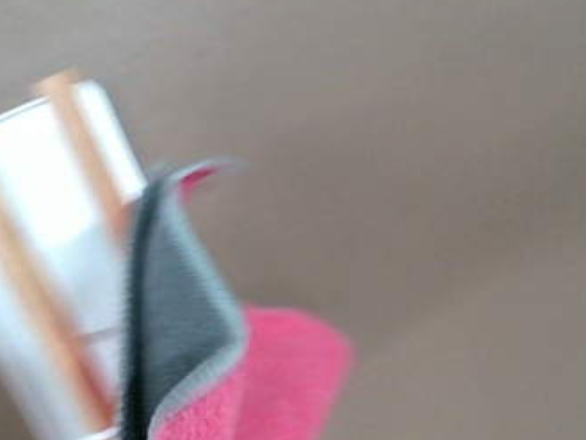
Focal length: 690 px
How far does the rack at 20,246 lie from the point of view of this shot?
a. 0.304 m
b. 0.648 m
a
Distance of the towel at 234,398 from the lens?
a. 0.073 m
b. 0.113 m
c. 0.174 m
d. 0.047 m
c
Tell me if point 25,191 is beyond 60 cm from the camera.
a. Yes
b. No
b
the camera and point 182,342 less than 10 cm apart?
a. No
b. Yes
a
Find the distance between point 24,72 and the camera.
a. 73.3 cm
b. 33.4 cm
b
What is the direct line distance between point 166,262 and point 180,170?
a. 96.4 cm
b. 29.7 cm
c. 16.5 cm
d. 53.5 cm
c
